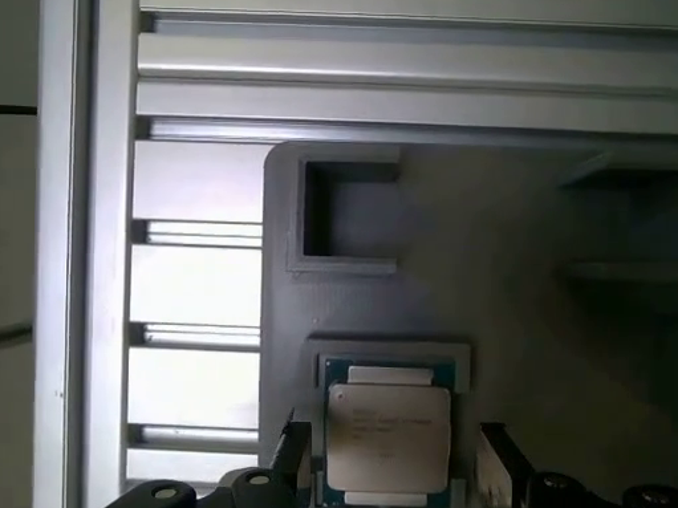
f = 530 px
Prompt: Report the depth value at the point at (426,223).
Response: 192 millimetres

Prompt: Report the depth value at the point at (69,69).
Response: 204 millimetres

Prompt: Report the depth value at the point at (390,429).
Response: 176 millimetres

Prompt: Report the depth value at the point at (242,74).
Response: 204 millimetres

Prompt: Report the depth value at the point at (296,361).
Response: 191 millimetres

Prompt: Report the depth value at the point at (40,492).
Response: 201 millimetres

